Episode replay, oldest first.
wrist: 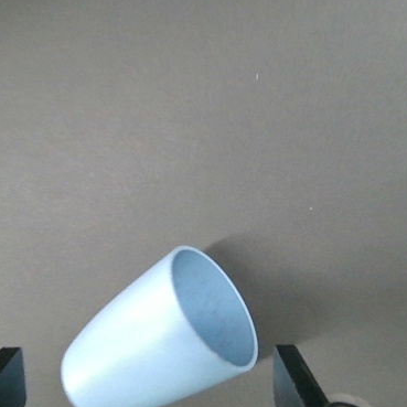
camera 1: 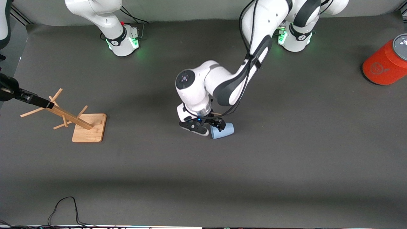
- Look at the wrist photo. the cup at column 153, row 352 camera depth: 8.1 inches
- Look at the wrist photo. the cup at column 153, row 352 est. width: 2.5 inches
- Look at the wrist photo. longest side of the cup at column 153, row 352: 4.4 inches
